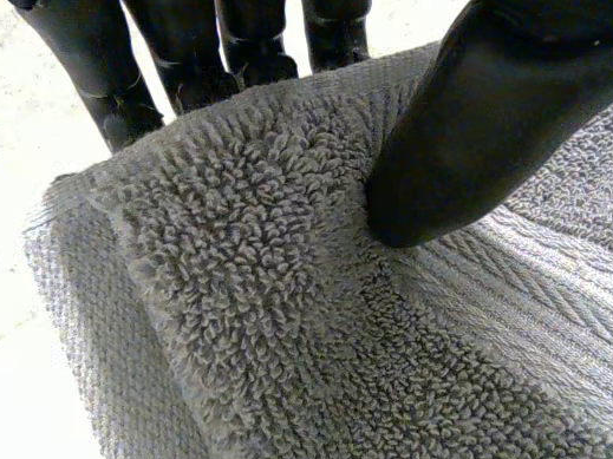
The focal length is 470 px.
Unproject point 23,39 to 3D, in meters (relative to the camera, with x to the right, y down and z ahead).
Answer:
(-0.276, -0.186, 0.459)

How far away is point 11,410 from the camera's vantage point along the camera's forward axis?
0.356 metres

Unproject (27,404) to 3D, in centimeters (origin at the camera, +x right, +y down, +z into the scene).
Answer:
(-21.4, 13.4, 35.4)

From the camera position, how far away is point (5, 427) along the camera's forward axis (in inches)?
13.31

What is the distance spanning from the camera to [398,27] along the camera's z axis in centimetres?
61.5

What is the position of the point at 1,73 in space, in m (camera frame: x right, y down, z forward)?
(-0.297, -0.152, 0.458)

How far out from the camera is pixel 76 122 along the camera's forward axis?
491 mm

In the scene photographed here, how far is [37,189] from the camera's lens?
48.9cm

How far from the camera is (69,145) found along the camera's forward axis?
0.493m

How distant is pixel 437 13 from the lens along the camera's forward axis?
63.4 centimetres

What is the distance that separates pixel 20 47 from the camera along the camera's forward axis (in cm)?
46.0

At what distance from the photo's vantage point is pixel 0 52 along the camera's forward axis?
45.4 centimetres
